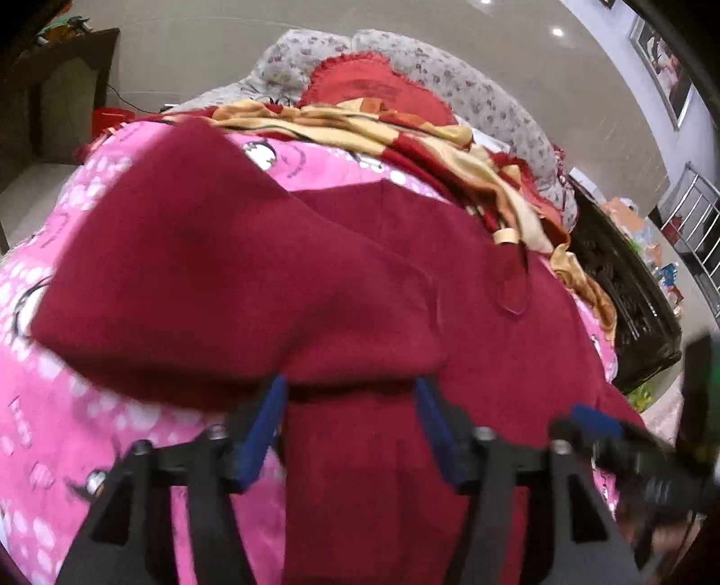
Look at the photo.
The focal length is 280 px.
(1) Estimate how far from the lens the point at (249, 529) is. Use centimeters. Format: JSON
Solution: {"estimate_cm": 9.4}
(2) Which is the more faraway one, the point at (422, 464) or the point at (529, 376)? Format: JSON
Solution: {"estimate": "point at (529, 376)"}
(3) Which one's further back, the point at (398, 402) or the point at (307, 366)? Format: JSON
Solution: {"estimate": "point at (398, 402)"}
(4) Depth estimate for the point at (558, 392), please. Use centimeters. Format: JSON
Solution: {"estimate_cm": 20.8}
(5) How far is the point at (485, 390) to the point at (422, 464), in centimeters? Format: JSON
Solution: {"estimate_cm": 7.7}
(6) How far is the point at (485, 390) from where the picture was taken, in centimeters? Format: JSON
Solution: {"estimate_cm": 17.8}
